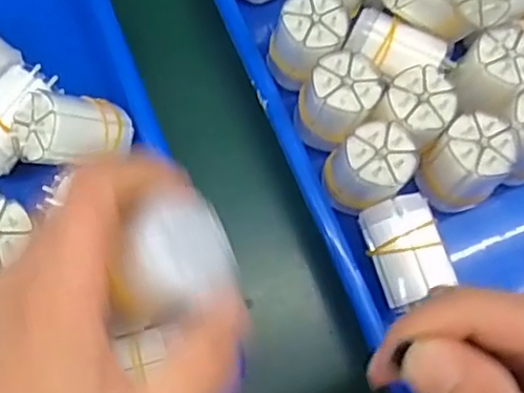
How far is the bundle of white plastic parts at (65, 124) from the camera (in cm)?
37.7
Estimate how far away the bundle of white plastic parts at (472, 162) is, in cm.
37.7
